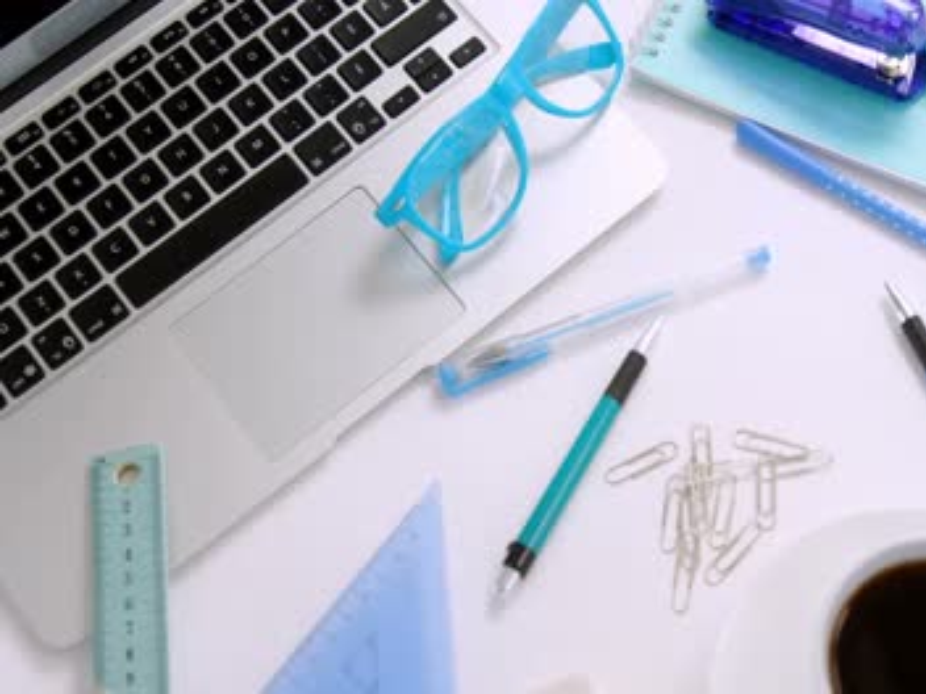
**Camera-to-clear plastic pen at (585, 324) range?
A: 1566 millimetres
B: 912 millimetres**
B

**How far does the blue pen at (890, 214) lie from the point of view of this shot?
A: 576 millimetres
B: 923 millimetres**
B

**What distance separates the blue pen at (890, 214) from the clear plastic pen at (585, 324)?
A: 87 millimetres
B: 143 millimetres
C: 53 millimetres**
B

**If I'm looking through this camera, how far away is the keyboard key at (211, 232)?
A: 445 millimetres
B: 906 millimetres**
B

